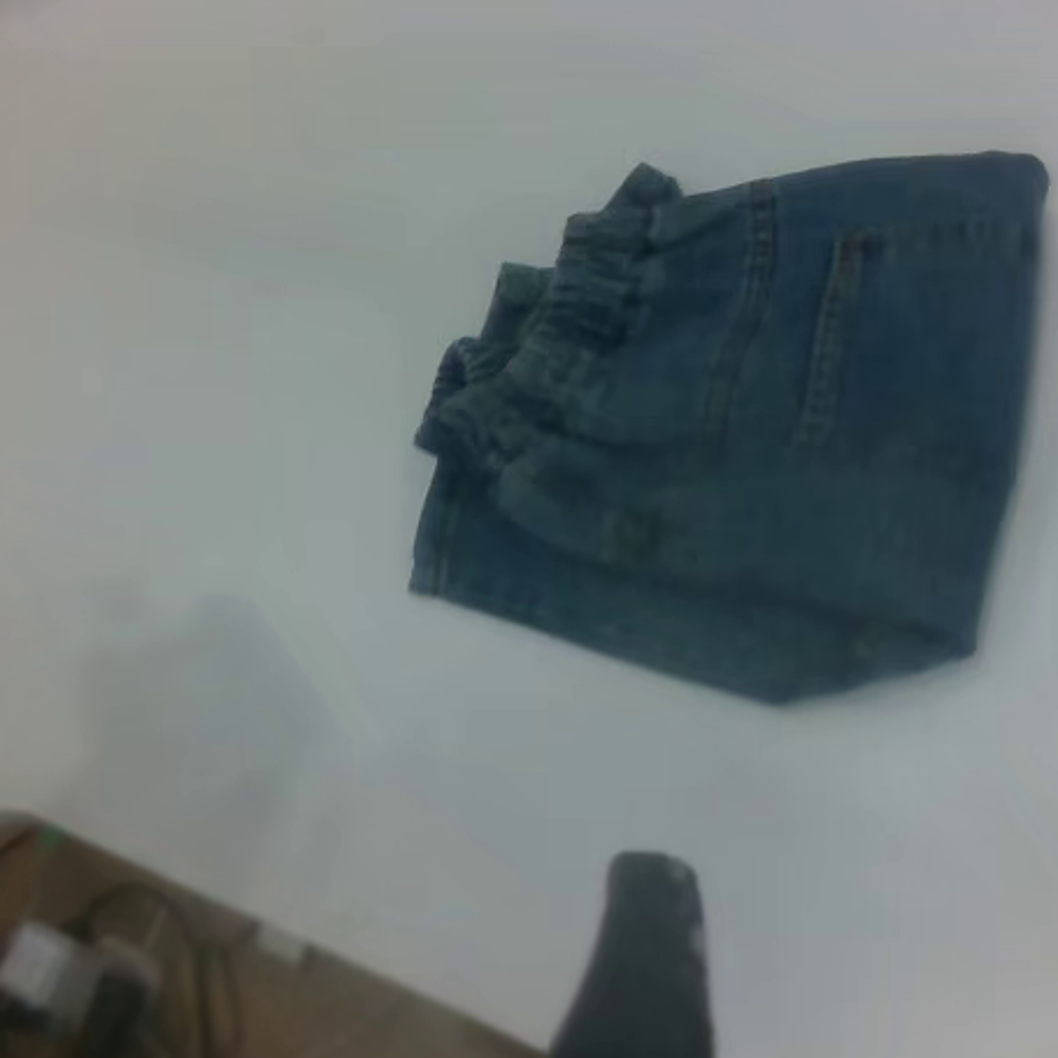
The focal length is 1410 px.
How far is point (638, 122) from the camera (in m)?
0.781
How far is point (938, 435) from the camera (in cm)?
59.5
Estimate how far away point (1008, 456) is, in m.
0.588
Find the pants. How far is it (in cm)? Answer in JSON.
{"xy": [759, 417], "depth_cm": 62.7}
